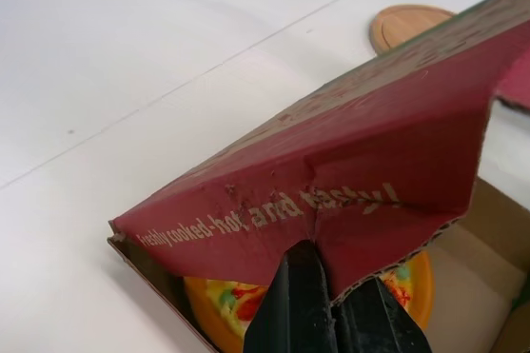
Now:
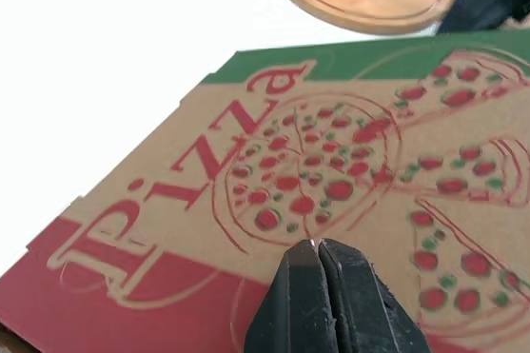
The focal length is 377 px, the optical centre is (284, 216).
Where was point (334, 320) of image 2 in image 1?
on the gripper
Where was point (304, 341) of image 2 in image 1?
on the gripper
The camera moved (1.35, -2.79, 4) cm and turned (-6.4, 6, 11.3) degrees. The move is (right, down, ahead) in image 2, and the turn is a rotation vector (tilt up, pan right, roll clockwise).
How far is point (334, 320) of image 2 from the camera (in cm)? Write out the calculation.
Same point in image 1: it moves with the camera, so can't triangulate
Estimated depth ~ 6.6 cm
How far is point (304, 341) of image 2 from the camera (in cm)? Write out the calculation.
Same point in image 1: it moves with the camera, so can't triangulate
Estimated depth ~ 6.1 cm
